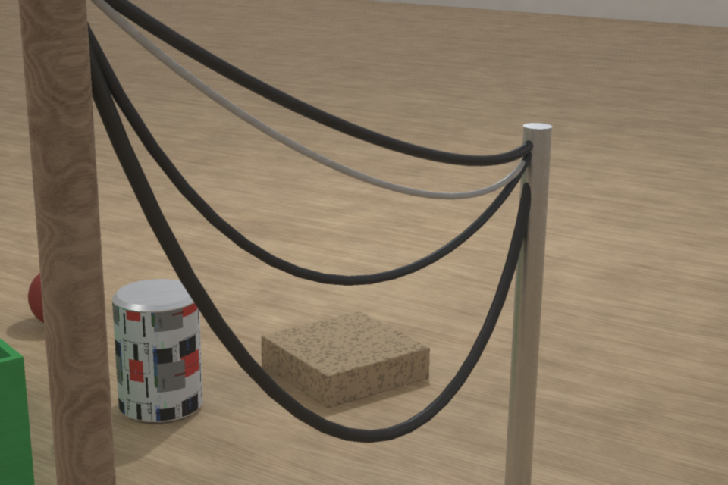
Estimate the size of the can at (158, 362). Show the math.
Actual size ≈ 12.6 cm
Edge pixels: (154, 279), (162, 422)
Size in the image = √((162 - 154)² + (422 - 279)²) = 143 px
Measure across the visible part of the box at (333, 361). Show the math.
Actual size ≈ 13.5 cm
Edge pixels: (277, 375), (416, 341)
Size in the image = √((416 - 277)² + (375 - 341)²) = 143 px
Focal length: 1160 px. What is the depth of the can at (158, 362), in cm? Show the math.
Depth = focal length × actual size / size in the image = 1160 × 12.6 / 143 = 102.2 cm
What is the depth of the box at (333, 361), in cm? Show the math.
Depth = focal length × actual size / size in the image = 1160 × 13.5 / 143 = 109.5 cm
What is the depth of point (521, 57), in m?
3.03
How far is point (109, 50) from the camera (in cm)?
308.9
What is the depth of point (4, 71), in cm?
274.8
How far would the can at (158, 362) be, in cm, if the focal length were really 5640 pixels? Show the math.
Depth = focal length × actual size / size in the image = 5640 × 12.6 / 143 = 497.0 cm
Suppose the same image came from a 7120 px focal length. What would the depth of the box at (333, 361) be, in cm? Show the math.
Depth = focal length × actual size / size in the image = 7120 × 13.5 / 143 = 672.2 cm
